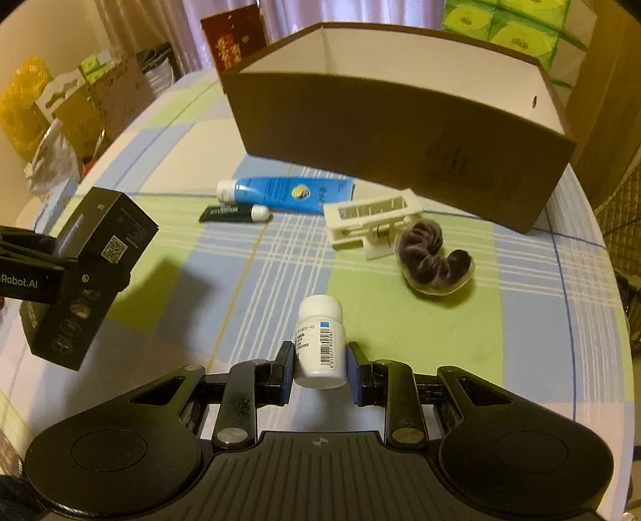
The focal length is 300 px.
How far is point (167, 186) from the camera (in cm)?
34.9
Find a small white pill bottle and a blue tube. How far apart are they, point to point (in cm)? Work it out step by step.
Small white pill bottle: pixel (319, 368), depth: about 12.3 cm
Blue tube: pixel (290, 194), depth: about 29.3 cm
Offset in the image plane: about 12.5 cm
Depth offset = 29.3 - 12.3 = 17.0 cm
Straight-line distance = sqrt(offset in the image plane^2 + depth offset^2) = sqrt(12.5^2 + 17.0^2) = 21.1 cm
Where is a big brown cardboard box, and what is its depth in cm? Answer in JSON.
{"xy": [457, 120], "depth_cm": 19.3}
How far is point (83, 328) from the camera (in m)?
0.156
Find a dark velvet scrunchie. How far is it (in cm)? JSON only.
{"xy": [419, 241], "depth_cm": 21.3}
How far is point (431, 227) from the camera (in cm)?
22.4
